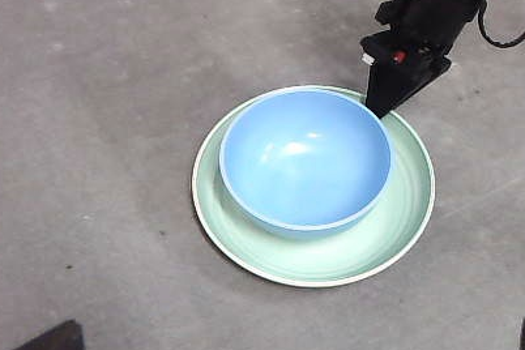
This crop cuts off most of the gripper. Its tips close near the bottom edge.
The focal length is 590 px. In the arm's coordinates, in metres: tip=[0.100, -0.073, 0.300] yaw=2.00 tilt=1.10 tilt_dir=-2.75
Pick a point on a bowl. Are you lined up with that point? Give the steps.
Bowl: at (304, 154)
Where the gripper would land if lowered straight down: below the picture
Gap right in the picture ≈ 0.018 m
Gap up in the picture ≈ 0.318 m
Picture right, in the arm's axes = (cos(yaw), sin(yaw)) = (cos(2.00), sin(2.00)) = (-0.416, 0.909)
Picture up, in the arm's axes = (-sin(yaw), cos(yaw)) = (-0.909, -0.416)
Move = gap right × picture right + gap up × picture up = 0.018 × (-0.416, 0.909) + 0.318 × (-0.909, -0.416) = (-0.297, -0.116) m
Goal = tip + move = (0.100, -0.073) + (-0.297, -0.116) = (-0.197, -0.189) m
Length of the move = √((-0.297)² + (-0.116)²) = 0.319 m
Lined up (within 0.02 m)? 0.319 ≥ 0.02, so no
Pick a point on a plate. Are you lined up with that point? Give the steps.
Plate: at (354, 255)
Where the gripper would land if lowered straight down: below the picture
Gap right in the picture ≈ 0.059 m
Gap up in the picture ≈ 0.219 m
Picture right, in the arm's axes = (cos(yaw), sin(yaw)) = (cos(2.00), sin(2.00)) = (-0.416, 0.909)
Picture up, in the arm's axes = (-sin(yaw), cos(yaw)) = (-0.909, -0.416)
Move = gap right × picture right + gap up × picture up = 0.059 × (-0.416, 0.909) + 0.219 × (-0.909, -0.416) = (-0.224, -0.037) m
Goal = tip + move = (0.100, -0.073) + (-0.224, -0.037) = (-0.124, -0.110) m
Length of the move = √((-0.224)² + (-0.037)²) = 0.227 m
Lined up (within 0.02 m)? 0.227 ≥ 0.02, so no
